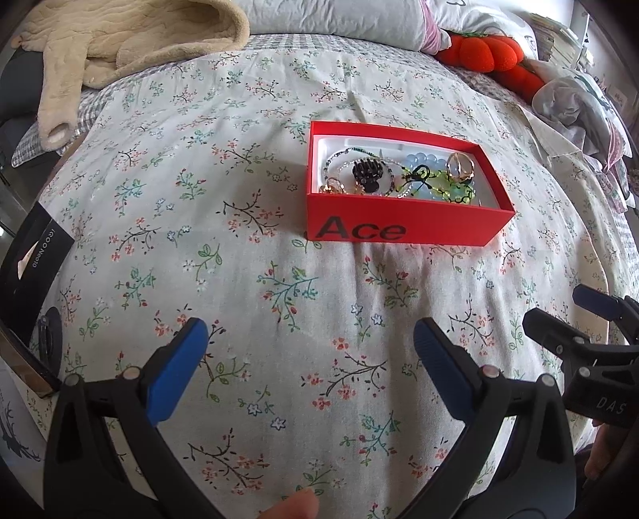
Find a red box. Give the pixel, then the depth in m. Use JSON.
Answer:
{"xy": [403, 230], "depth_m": 0.184}

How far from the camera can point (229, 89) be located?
35.2cm

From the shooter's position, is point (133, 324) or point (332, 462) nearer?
point (332, 462)

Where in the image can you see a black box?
(32, 255)

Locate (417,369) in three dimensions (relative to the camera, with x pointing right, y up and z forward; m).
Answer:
(0.076, -0.082, 0.145)

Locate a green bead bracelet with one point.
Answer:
(443, 189)

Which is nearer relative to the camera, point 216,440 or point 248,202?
point 216,440

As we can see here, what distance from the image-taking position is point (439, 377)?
0.252ft

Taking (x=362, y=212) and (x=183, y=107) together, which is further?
(x=183, y=107)

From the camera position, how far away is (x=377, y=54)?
1.281ft

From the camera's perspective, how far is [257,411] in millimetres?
132

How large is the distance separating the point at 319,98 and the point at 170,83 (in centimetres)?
30.2

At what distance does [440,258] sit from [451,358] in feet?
0.447

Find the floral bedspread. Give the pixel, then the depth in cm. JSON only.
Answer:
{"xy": [280, 279], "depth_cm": 18.5}

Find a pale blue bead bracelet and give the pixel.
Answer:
[422, 162]

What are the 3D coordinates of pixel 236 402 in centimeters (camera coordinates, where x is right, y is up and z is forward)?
(-4.7, -9.8, 13.3)

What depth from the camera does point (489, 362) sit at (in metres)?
0.142

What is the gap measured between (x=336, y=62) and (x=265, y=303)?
42.5 centimetres

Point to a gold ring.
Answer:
(459, 166)

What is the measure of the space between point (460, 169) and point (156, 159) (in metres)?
0.323

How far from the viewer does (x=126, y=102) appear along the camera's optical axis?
34.8cm

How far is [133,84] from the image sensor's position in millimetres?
343

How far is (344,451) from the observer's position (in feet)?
0.390
